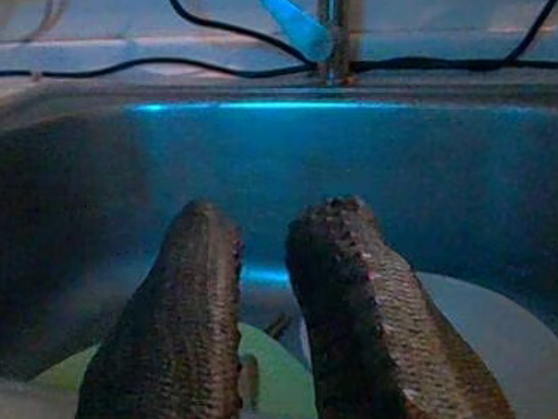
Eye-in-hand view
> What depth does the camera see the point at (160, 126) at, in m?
~0.492 m.
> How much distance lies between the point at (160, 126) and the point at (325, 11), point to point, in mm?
~165 mm.
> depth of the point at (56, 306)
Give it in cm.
~47.1 cm.
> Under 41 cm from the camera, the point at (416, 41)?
No.
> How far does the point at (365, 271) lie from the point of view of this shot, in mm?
~78 mm.
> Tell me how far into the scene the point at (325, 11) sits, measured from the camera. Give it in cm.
~48.6 cm.
